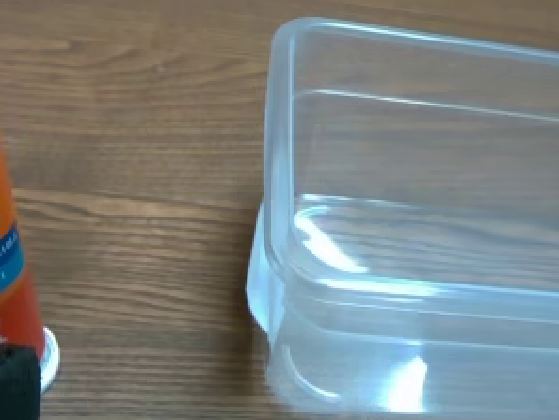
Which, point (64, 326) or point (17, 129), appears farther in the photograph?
point (17, 129)

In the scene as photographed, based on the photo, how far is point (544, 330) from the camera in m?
0.183

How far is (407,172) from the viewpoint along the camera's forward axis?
11.79 inches

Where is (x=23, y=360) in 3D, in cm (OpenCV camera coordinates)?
(-3.8, 2.2, 9.7)

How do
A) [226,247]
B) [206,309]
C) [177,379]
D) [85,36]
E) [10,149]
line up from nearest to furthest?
[177,379]
[206,309]
[226,247]
[10,149]
[85,36]

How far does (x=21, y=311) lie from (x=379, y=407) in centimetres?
13.5

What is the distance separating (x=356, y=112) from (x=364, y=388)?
0.377ft

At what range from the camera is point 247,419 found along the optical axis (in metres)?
0.237

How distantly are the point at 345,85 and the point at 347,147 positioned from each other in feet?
0.123

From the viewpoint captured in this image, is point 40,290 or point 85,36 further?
point 85,36

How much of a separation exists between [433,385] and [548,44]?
1.130ft

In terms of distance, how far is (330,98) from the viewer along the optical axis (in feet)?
0.852

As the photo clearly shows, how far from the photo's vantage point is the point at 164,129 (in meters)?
0.335

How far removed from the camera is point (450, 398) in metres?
0.233

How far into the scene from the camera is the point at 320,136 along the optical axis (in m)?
0.278

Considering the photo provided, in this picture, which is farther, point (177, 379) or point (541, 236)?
point (541, 236)

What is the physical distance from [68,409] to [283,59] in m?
0.148

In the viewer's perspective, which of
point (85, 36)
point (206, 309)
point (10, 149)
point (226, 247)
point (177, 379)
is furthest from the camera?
point (85, 36)

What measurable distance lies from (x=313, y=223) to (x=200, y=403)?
0.343ft

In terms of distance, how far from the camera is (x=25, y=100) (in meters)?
0.334

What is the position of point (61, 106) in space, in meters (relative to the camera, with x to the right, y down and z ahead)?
(-0.116, -0.056, 0.335)

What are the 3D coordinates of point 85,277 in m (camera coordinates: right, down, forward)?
(-0.081, 0.028, 0.268)

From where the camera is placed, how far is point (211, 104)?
0.354 meters
